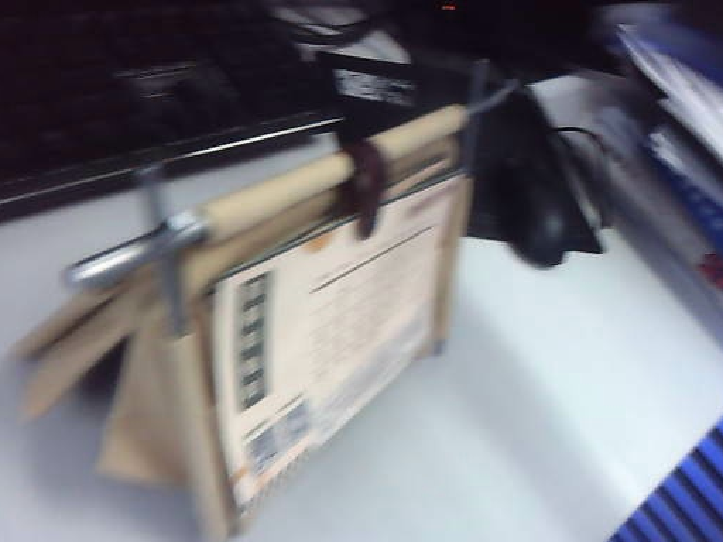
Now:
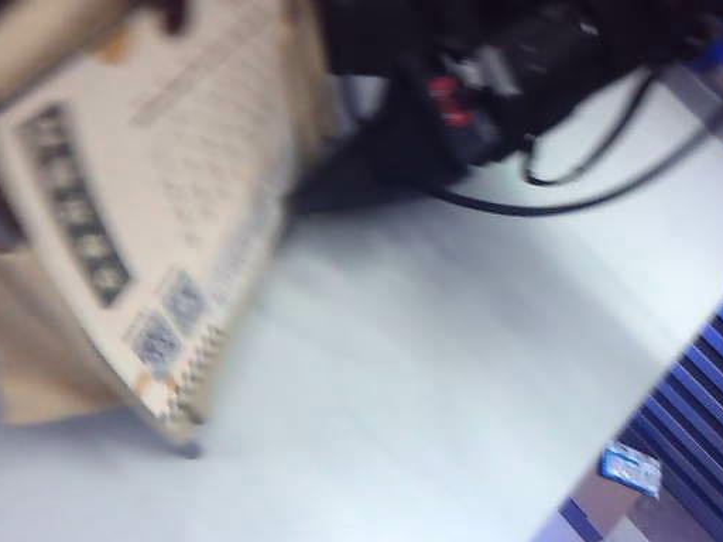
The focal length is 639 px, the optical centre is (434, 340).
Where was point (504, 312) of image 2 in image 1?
[493, 438]
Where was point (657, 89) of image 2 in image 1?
[636, 265]
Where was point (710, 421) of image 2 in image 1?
out of view
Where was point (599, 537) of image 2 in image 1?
out of view
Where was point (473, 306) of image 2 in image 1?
[466, 429]
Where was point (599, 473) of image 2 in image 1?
out of view
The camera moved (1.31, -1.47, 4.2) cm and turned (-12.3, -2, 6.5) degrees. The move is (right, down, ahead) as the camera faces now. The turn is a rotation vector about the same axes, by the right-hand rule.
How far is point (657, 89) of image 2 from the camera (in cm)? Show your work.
Same point in image 1: (636, 265)
Lens distortion: small
Without the rotation = (636, 265) rotated by (12.3, 2, -6.5) degrees = (654, 93)
Shift in y = 93 - 89 = 4 px, too small to triangulate
Depth by eye: about 51.5 cm
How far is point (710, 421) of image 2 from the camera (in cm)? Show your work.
Same point in image 1: out of view, so can't triangulate
Depth by eye: about 108.2 cm
